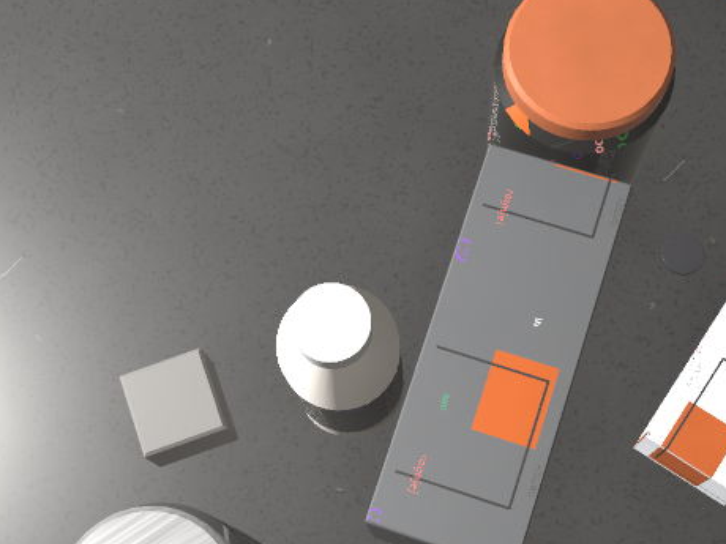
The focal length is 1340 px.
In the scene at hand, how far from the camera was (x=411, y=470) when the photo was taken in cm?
51.4

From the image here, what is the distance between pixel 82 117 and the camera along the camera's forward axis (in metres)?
0.655

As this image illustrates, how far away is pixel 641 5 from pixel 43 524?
0.343 m

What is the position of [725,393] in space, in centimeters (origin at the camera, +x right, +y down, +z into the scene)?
(15.2, 5.1, 56.6)

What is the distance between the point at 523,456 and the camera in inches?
20.20

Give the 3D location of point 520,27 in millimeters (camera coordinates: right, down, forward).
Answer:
(61, -95, 524)

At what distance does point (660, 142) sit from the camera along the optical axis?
0.636m

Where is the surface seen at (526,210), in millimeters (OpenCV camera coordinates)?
(65, -25, 539)

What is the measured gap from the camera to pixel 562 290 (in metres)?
0.529

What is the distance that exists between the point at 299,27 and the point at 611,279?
196 mm

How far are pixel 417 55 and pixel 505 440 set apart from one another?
0.221m

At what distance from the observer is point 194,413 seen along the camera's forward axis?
22.65 inches

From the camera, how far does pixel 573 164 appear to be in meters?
0.544

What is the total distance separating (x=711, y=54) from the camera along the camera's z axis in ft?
2.122

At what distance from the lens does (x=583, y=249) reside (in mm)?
533

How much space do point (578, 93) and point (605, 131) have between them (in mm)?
18
